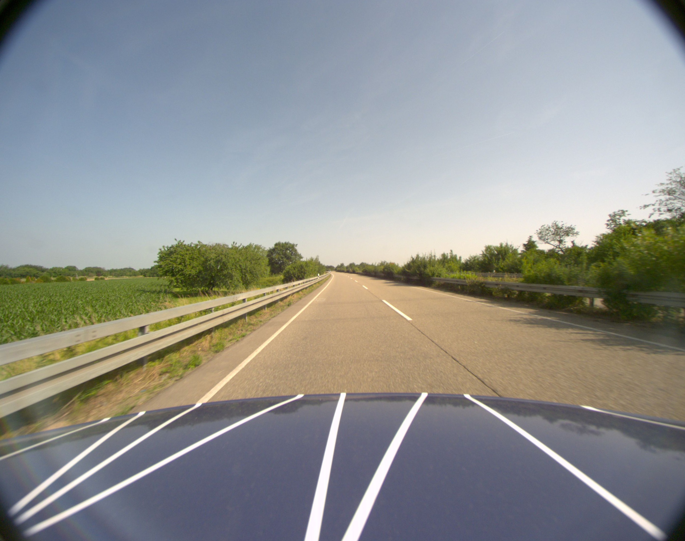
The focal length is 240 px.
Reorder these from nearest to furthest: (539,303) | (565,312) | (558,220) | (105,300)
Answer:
(565,312)
(539,303)
(105,300)
(558,220)

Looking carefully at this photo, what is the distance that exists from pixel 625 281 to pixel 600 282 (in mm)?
574

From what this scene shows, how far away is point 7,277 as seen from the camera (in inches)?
3097

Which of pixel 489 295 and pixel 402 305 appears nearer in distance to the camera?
pixel 402 305

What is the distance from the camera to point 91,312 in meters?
17.4

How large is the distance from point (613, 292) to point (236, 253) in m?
36.4

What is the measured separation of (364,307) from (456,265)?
142 ft

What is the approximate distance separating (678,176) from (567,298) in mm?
34847

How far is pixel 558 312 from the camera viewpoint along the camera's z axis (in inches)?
319

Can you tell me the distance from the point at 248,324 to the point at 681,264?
36.0 feet

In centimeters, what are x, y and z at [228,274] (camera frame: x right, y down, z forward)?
(-1624, 17, 3379)

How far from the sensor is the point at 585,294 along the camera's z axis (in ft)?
23.7

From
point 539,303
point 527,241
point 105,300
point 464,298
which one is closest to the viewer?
point 539,303

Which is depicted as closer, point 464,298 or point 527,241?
point 464,298

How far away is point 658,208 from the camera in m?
26.5

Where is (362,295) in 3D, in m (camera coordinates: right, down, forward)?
(1.21, 1.44, 15.21)

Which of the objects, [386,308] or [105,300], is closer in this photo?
[386,308]

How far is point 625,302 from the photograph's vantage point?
245 inches

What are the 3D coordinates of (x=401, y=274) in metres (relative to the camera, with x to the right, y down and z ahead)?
(6.43, 0.20, 26.98)

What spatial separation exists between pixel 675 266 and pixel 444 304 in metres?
6.24

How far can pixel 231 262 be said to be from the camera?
3257cm

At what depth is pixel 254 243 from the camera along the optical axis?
77.5 metres

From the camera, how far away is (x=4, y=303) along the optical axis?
21.9 m
